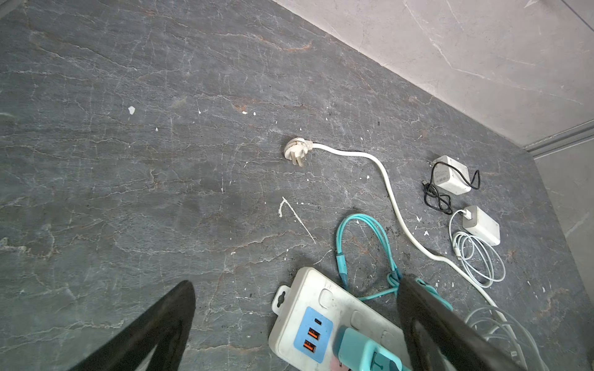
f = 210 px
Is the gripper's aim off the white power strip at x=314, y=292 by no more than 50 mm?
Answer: no
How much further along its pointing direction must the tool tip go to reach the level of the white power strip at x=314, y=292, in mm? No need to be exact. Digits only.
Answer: 79
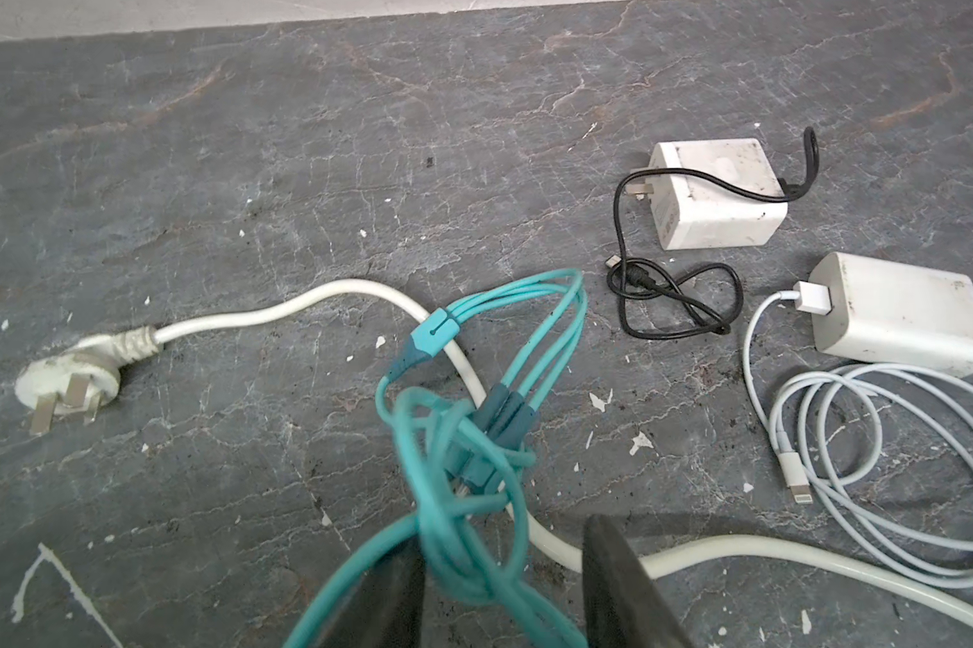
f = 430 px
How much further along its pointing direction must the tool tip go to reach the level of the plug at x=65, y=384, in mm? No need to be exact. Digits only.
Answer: 96
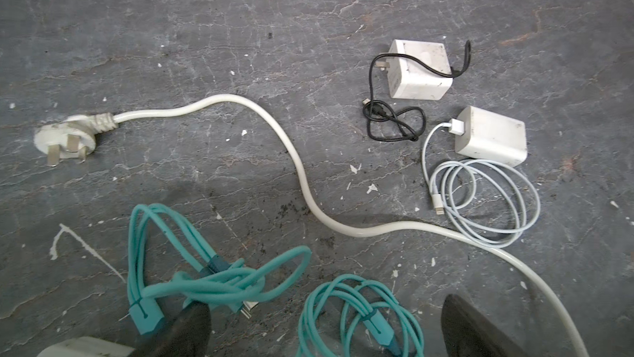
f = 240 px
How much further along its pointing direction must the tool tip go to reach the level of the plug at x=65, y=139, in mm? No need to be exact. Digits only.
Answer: 122
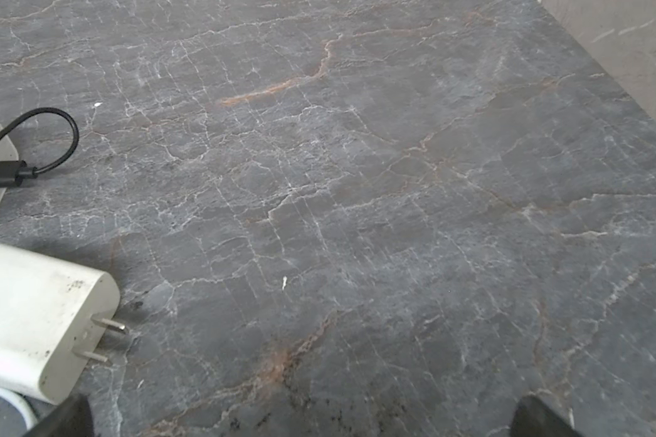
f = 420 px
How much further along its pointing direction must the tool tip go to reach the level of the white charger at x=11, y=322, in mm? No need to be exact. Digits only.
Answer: 57
